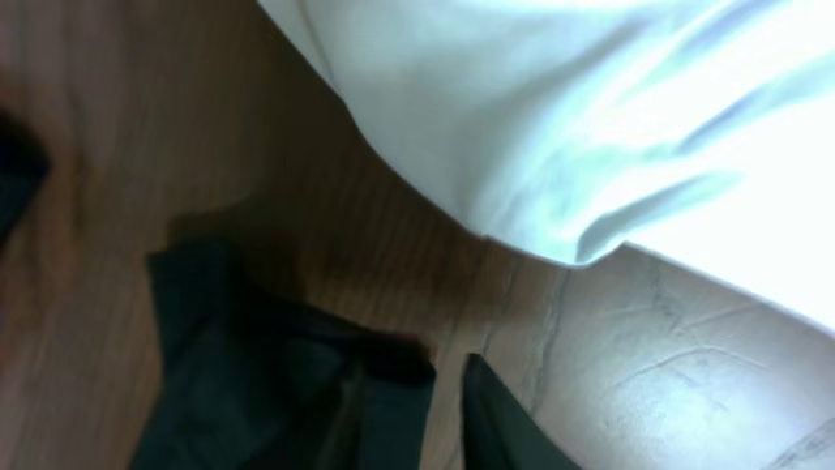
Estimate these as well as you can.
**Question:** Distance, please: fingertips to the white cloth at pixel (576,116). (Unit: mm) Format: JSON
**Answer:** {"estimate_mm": 74}

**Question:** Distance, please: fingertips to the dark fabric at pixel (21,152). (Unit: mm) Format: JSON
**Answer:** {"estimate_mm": 166}

